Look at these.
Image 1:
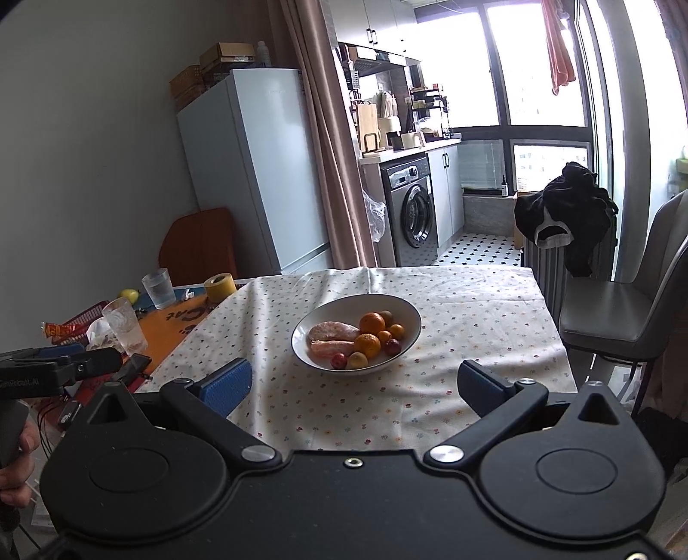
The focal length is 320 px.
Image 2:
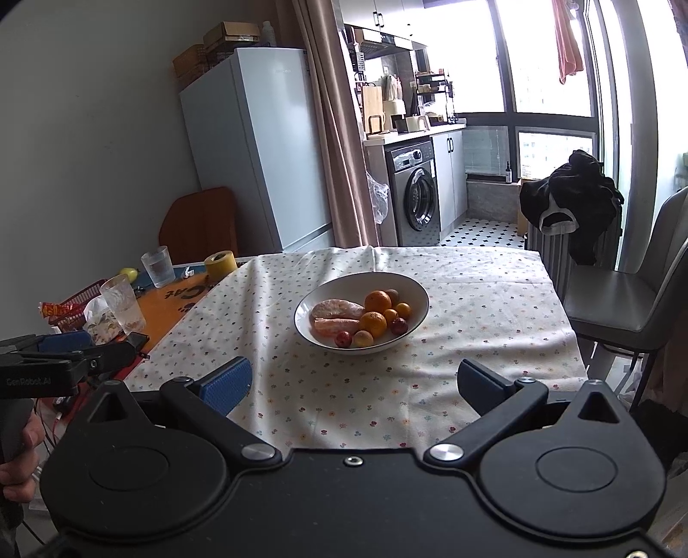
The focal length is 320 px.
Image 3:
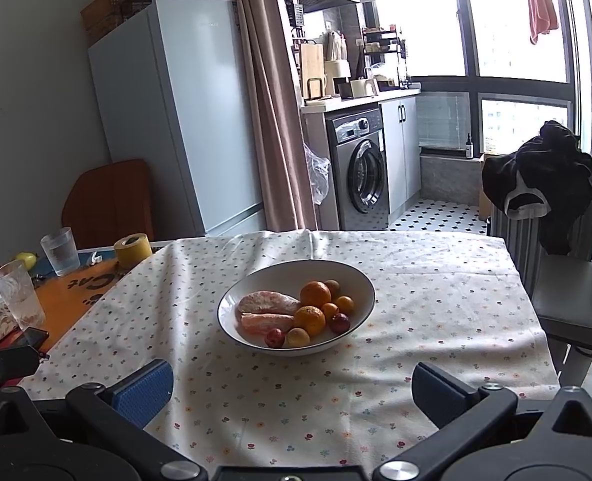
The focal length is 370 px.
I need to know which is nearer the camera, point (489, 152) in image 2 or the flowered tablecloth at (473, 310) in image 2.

the flowered tablecloth at (473, 310) in image 2

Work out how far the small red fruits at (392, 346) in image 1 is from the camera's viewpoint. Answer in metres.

0.46 m

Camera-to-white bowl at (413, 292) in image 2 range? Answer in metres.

0.51 m

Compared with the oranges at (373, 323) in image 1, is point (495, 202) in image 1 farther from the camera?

yep

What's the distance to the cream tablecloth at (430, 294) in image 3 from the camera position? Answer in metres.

0.50 m

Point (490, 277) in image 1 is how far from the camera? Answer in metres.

0.63 m

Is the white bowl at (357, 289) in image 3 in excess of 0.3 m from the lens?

yep

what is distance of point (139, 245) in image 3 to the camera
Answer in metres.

0.75 m

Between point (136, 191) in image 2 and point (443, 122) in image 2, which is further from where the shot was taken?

point (443, 122) in image 2

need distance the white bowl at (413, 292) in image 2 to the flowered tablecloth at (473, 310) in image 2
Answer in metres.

0.10 m

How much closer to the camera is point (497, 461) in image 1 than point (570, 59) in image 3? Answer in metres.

1.80 m

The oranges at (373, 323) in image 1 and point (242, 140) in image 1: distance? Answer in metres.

0.98 m

